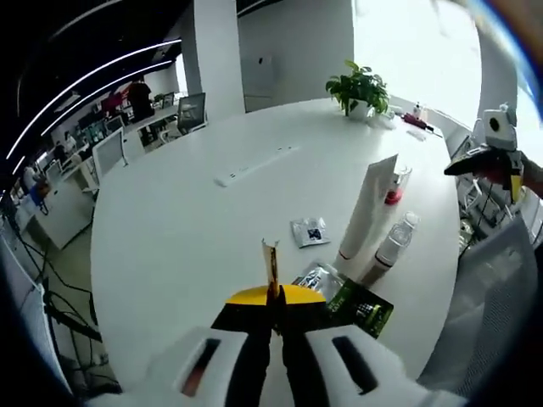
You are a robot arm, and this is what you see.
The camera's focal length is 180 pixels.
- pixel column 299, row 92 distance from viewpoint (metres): 2.52
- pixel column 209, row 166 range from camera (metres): 0.53
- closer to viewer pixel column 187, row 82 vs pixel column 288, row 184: pixel column 288, row 184
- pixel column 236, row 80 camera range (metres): 2.37
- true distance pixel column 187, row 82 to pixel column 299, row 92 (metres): 1.93
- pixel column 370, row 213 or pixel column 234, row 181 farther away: pixel column 234, row 181
